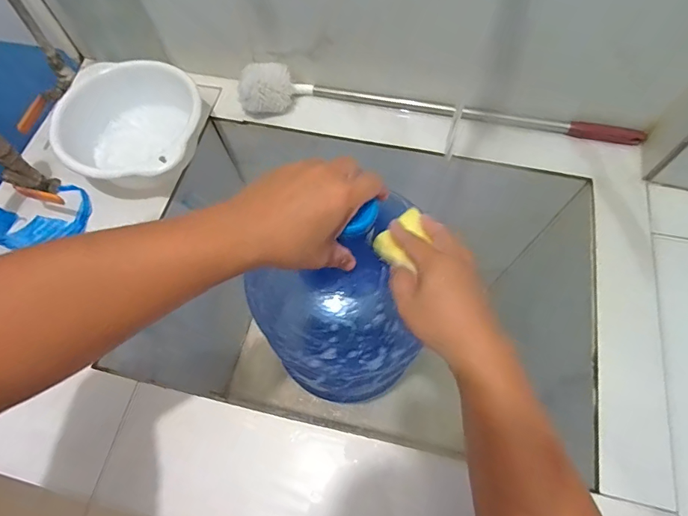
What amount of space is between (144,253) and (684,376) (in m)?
1.051

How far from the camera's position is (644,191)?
57.5 centimetres

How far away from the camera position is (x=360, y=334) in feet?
1.450

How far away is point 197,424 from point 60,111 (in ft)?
1.561

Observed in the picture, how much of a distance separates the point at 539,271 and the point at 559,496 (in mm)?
485

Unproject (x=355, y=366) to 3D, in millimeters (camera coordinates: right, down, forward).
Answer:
(12, 120, 460)

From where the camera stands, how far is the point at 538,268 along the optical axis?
2.333 feet

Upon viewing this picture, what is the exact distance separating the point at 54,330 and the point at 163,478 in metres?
0.282

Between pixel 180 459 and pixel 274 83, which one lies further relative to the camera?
pixel 274 83

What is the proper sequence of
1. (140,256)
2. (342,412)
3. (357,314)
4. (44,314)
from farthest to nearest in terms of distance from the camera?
(342,412)
(357,314)
(140,256)
(44,314)

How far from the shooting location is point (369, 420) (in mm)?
859

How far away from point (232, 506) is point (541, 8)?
73.9 cm

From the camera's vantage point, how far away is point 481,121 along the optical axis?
62.3 cm

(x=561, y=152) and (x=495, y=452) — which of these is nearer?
(x=495, y=452)

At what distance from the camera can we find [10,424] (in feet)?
1.506

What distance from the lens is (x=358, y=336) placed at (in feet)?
1.452

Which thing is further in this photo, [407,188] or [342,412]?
[342,412]

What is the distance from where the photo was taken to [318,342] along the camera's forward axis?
1.491 feet

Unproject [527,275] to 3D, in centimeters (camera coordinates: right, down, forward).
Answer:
(32.6, 3.1, 74.7)

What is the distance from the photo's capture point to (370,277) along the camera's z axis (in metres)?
0.448

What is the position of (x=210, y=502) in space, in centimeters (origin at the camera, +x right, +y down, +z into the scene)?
(-14.5, 26.4, 44.7)

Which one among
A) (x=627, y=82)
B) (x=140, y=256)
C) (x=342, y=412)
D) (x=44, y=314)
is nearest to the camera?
(x=44, y=314)

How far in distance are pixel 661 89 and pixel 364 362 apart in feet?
1.691
